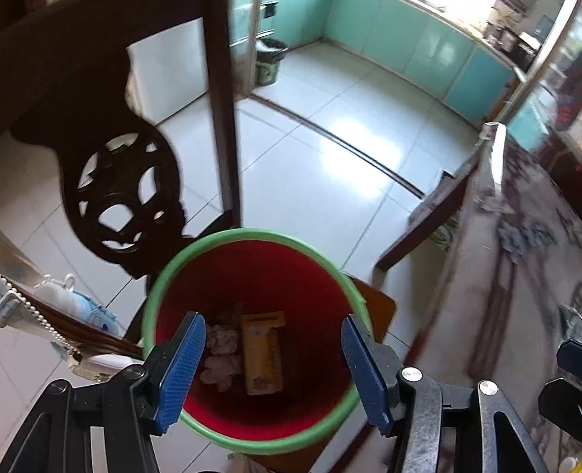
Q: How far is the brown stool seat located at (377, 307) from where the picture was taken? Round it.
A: About 56 centimetres
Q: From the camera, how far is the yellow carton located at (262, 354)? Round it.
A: About 43 centimetres
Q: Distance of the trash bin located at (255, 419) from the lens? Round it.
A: About 31 centimetres
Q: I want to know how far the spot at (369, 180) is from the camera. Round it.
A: About 134 centimetres
